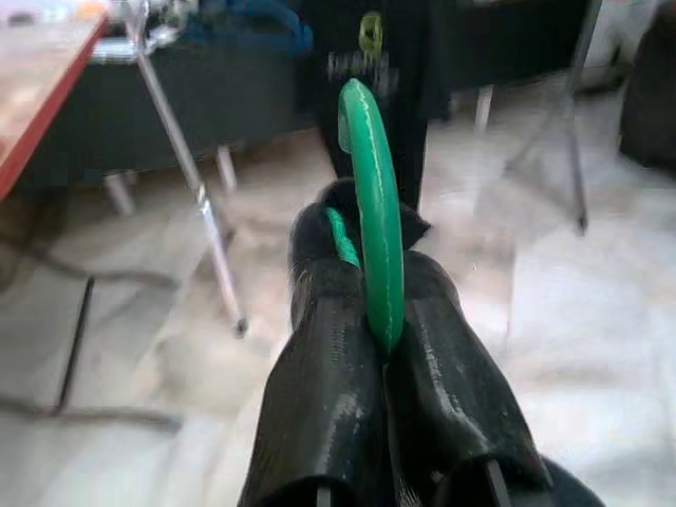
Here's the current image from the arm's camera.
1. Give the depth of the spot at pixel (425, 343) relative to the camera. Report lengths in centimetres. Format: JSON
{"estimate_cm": 6.1}
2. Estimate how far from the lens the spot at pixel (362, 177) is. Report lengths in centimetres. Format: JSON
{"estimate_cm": 6.4}
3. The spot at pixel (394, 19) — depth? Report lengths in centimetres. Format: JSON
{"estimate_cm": 88.8}
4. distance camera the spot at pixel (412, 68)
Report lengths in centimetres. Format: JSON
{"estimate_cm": 92.7}
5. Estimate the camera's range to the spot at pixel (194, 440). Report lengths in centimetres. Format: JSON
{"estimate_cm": 91.6}
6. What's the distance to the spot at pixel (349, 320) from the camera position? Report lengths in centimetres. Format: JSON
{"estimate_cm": 6.6}
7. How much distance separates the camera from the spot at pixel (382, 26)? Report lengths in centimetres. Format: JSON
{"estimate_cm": 91.0}
